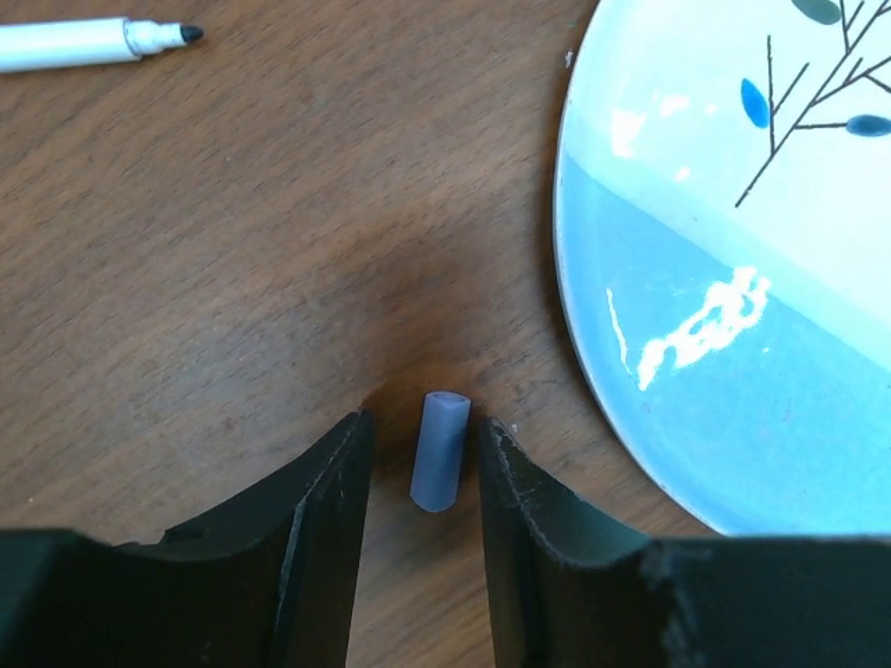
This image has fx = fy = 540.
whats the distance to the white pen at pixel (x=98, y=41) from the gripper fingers 0.125 meters
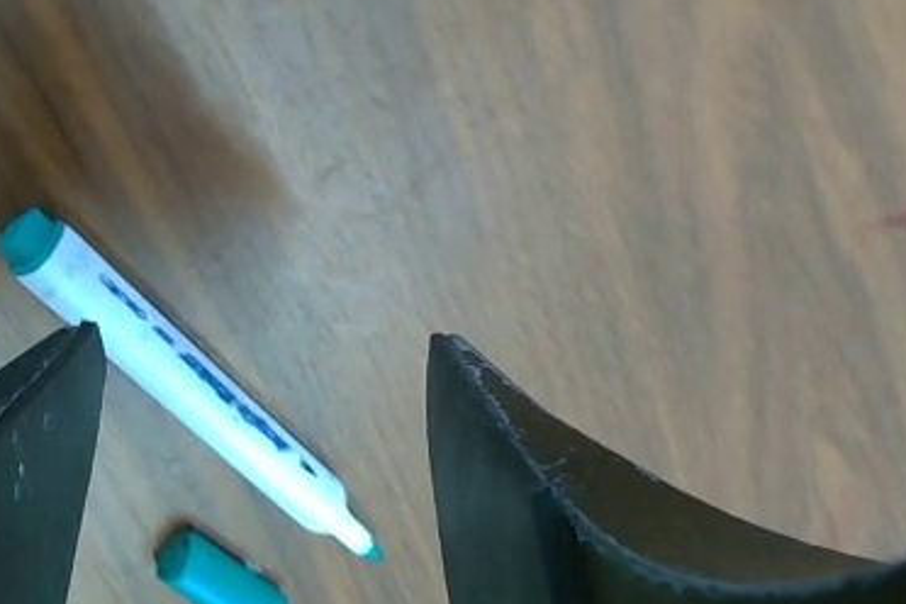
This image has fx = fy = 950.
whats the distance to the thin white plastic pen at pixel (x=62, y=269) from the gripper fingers 0.043 meters
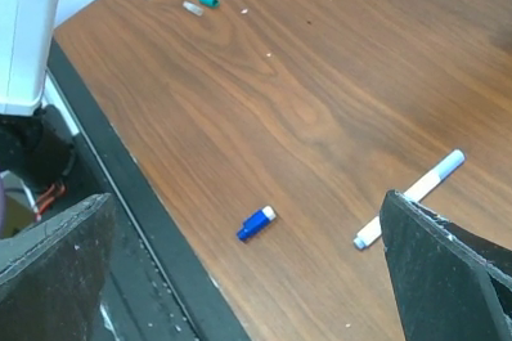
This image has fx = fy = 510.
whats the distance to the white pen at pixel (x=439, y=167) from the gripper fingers 0.333 meters
